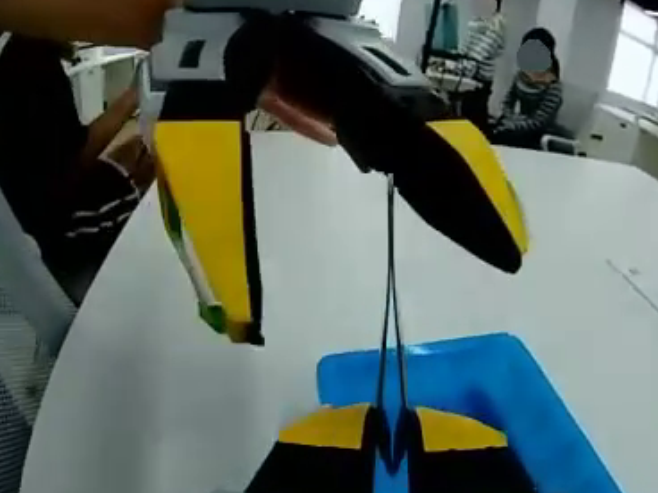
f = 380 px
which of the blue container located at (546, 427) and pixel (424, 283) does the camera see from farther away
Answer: pixel (424, 283)
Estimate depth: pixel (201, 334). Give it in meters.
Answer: 0.266m
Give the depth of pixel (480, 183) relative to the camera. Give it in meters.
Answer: 0.103m
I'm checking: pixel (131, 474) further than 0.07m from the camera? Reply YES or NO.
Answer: YES
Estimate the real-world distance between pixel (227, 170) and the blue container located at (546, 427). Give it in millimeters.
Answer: 197mm
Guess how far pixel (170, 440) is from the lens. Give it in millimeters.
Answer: 189mm
